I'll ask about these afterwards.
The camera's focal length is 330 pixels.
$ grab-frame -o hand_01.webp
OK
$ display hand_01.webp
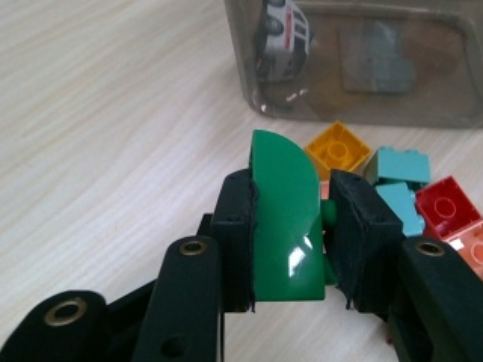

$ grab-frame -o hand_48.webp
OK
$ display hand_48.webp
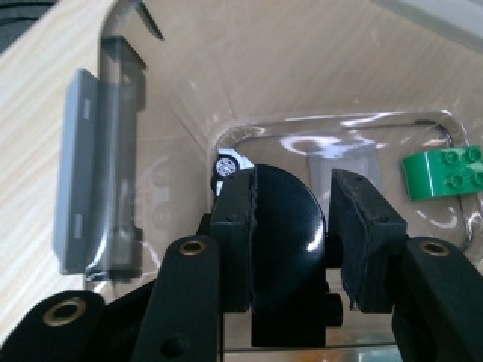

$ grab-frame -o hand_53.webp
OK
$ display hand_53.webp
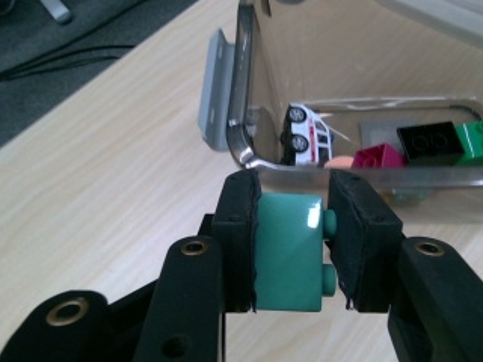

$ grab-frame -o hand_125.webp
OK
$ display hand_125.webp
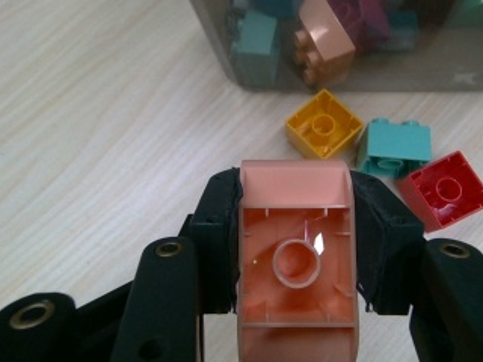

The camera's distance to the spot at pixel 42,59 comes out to 25 cm.
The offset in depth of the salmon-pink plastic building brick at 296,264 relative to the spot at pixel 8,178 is -14 cm.
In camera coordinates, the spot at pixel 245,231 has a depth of 9 cm.
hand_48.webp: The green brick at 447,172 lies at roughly 21 cm from the camera.
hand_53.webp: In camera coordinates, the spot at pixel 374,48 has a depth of 34 cm.
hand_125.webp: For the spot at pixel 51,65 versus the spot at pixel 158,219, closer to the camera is the spot at pixel 158,219.
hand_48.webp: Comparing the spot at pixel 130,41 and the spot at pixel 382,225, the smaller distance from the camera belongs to the spot at pixel 382,225.
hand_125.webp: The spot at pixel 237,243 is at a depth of 9 cm.
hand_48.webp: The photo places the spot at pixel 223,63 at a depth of 28 cm.
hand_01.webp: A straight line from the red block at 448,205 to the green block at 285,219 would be 15 cm long.
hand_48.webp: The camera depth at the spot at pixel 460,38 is 26 cm.
